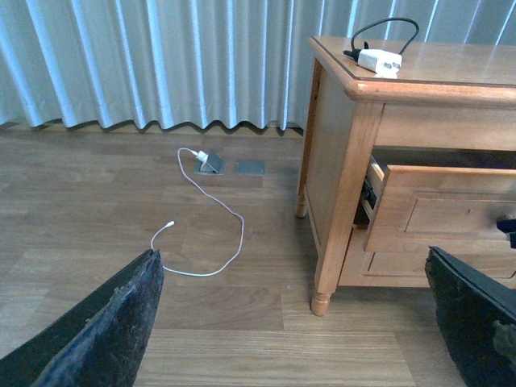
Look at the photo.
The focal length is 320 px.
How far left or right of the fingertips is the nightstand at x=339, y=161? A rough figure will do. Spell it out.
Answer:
Right twelve centimetres
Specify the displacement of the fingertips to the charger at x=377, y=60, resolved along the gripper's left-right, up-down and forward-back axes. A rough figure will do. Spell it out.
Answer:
Right fifteen centimetres, up two centimetres and forward thirty-eight centimetres
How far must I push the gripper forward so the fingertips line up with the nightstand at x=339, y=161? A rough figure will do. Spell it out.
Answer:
Thirty-nine centimetres
